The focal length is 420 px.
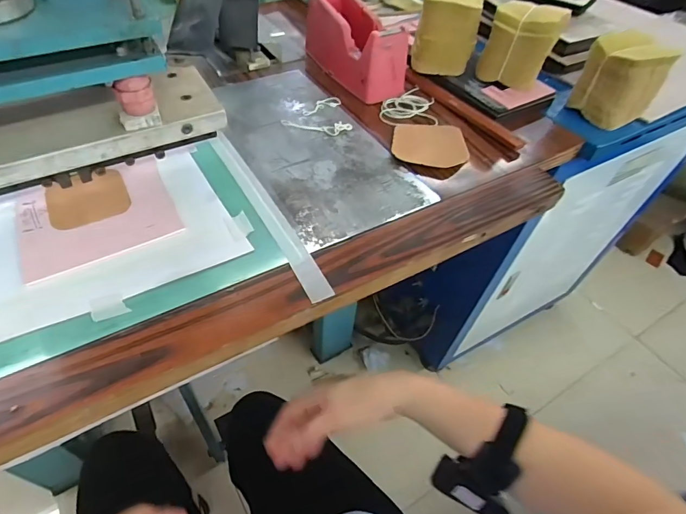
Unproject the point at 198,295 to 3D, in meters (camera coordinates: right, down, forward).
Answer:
(-0.135, 0.036, 0.379)

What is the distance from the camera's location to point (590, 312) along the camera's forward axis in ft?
4.739

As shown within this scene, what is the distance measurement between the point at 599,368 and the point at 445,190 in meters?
1.217

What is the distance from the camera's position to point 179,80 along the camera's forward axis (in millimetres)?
411

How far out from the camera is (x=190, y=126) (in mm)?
381

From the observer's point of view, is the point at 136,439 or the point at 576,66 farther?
the point at 576,66

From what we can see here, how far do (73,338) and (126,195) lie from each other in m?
0.179

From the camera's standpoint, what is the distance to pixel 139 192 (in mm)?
452

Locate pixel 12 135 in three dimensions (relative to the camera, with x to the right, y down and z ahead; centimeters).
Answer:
(-29.0, -10.7, 34.3)

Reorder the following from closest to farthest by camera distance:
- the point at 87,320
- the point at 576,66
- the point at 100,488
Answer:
the point at 87,320
the point at 100,488
the point at 576,66

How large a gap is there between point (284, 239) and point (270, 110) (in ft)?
0.827

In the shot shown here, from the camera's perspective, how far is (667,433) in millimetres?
1256

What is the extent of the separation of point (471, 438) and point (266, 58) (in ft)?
1.993

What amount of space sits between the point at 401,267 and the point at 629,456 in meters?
1.354

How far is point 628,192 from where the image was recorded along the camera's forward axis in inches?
36.66

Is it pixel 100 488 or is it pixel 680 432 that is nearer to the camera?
pixel 100 488

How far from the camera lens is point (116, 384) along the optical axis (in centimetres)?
32.2

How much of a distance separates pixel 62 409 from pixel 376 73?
0.535m

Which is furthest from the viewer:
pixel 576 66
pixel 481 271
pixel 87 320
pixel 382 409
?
pixel 481 271

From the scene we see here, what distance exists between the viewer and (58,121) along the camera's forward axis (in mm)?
364

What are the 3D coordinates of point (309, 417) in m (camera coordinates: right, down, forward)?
(-0.035, 0.162, 0.419)

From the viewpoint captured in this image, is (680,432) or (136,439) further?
(680,432)

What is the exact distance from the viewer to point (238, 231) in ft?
1.406
